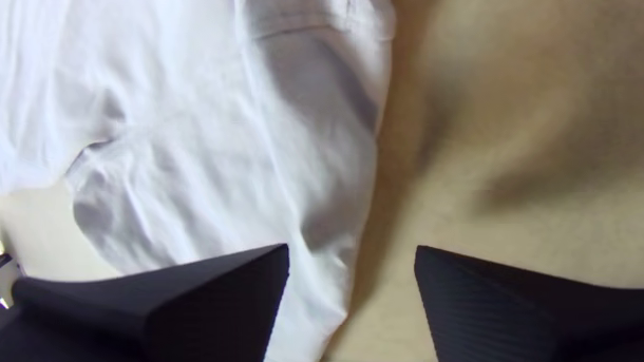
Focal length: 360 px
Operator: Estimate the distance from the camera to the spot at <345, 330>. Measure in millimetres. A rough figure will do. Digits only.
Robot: 167
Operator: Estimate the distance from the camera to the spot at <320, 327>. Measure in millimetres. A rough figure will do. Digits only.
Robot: 150
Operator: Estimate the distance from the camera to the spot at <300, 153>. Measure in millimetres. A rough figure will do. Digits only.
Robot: 106
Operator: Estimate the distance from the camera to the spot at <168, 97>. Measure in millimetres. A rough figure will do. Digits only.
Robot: 142
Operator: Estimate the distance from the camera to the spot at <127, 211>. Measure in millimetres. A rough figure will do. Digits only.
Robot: 185
